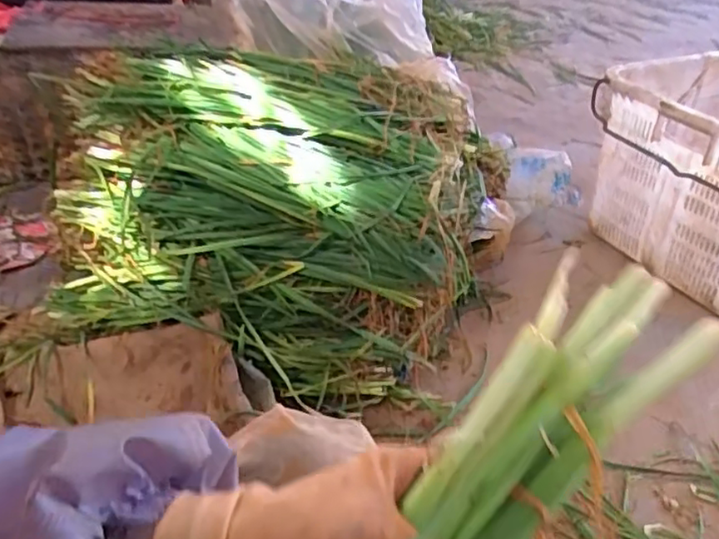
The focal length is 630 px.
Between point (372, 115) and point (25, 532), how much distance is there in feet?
2.673

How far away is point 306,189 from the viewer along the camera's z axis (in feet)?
2.796

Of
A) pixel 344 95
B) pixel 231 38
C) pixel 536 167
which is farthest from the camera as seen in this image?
pixel 231 38

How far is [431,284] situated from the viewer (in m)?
0.895

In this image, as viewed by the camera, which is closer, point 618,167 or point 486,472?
point 486,472

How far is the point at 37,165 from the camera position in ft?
4.676

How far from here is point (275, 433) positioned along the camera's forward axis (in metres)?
0.353

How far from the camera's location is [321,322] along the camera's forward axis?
2.949ft

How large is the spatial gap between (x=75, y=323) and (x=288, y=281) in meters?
0.300

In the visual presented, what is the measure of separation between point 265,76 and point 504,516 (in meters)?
0.925

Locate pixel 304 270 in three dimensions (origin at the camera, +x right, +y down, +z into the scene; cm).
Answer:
(-7.2, 0.2, 86.8)

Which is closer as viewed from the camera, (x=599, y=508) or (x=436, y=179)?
(x=599, y=508)

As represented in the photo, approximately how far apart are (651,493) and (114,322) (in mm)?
761

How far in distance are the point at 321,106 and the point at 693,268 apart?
794 mm

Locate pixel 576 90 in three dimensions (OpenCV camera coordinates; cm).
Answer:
(83.3, -68.9, 236.4)

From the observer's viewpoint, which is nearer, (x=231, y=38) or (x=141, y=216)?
(x=141, y=216)

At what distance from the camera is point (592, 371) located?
0.239m

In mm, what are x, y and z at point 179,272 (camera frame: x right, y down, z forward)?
(-237, 4, 882)

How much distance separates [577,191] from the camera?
4.763 feet

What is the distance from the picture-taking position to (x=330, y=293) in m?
0.881

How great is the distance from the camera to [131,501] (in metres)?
0.250

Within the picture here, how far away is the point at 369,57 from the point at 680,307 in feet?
2.822

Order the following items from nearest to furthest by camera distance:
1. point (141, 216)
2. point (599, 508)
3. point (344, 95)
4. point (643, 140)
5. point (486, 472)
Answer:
point (486, 472), point (599, 508), point (141, 216), point (344, 95), point (643, 140)
